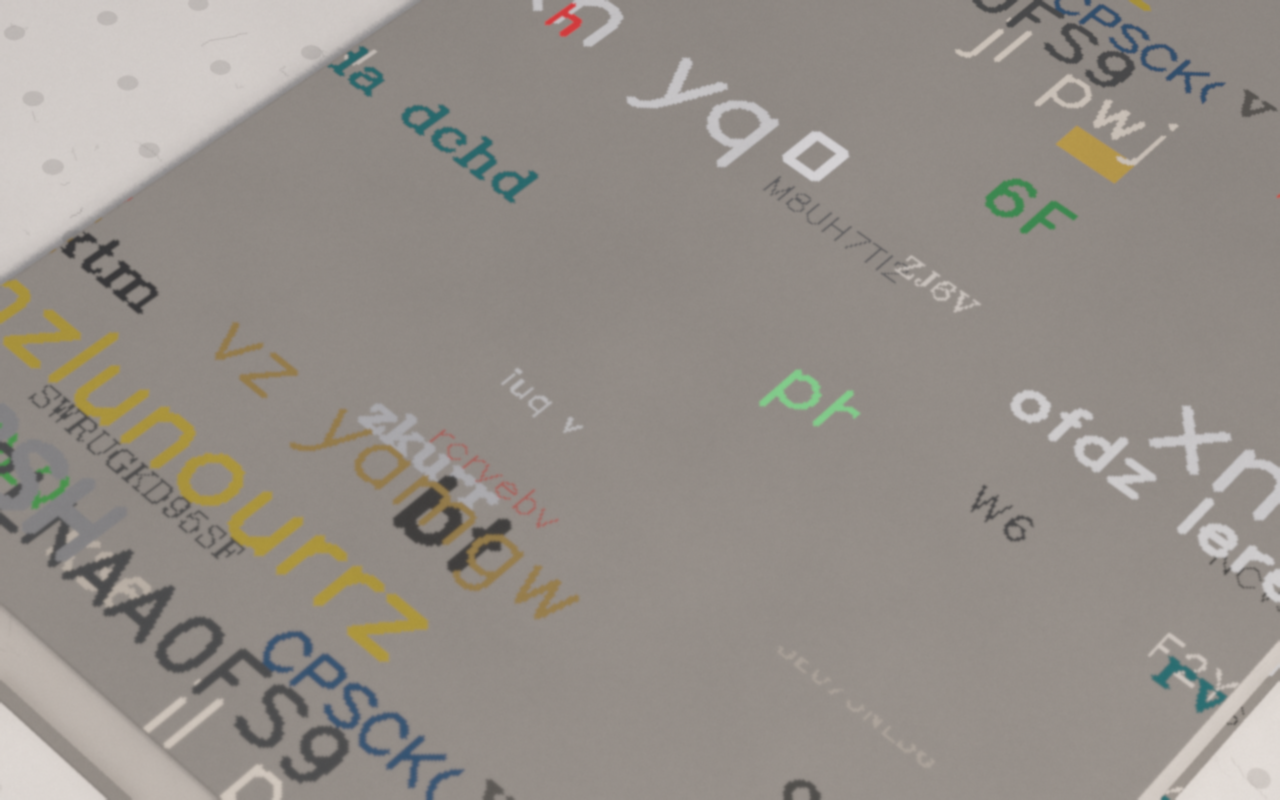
[request] Range to pixel x=1097, y=246? I need it in inches.
[reply] Roughly 15.4 inches from the viewpoint.
[request] Find the depth of pixel x=973, y=355. I need it in inches.
[reply] Somewhere near 14.8 inches.
[request] Which sits further from the lens, pixel x=423, y=39 or pixel x=94, y=663?
[reply] Pixel x=423, y=39 sits farther back.
[request] i need the depth for pixel x=1216, y=741
I need it in inches.
[reply] 14.7 inches or so.
[request] Check whether the distance from the camera to pixel x=1263, y=512 exceeds 32 inches. (Y/N)
[reply] N
[request] How far into the scene is pixel x=539, y=351, counting from the camera? I need it in inches.
[reply] I'd estimate 14.5 inches.
